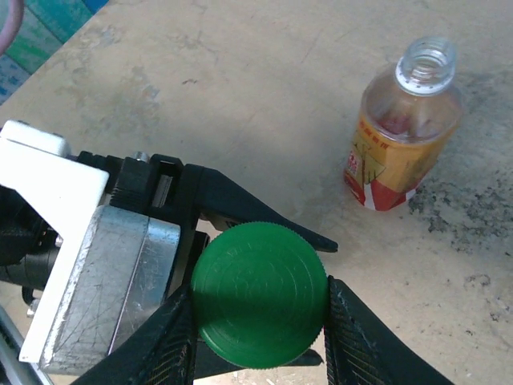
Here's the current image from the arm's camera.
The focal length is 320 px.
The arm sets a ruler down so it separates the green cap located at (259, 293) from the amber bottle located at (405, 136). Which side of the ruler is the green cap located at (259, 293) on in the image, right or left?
left
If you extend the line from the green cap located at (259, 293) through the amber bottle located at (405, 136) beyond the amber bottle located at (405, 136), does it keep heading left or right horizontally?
right
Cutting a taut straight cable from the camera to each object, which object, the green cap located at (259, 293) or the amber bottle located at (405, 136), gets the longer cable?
the amber bottle
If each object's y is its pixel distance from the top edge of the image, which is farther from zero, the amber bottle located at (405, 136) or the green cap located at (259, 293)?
the green cap
